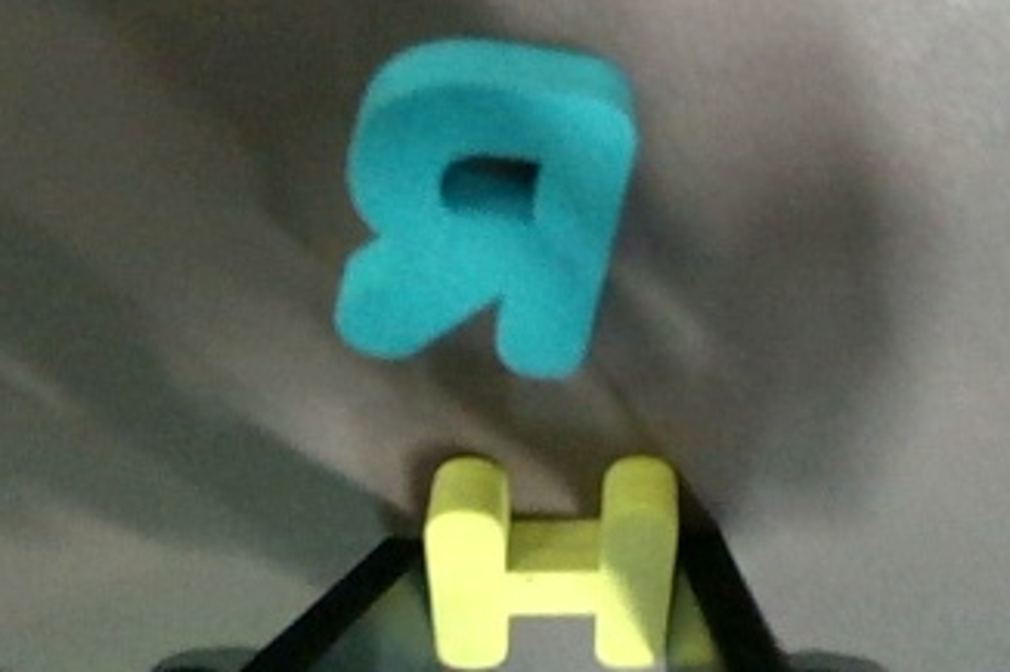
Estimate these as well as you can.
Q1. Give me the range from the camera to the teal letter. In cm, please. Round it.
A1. 11 cm

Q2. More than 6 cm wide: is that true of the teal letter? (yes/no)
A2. No

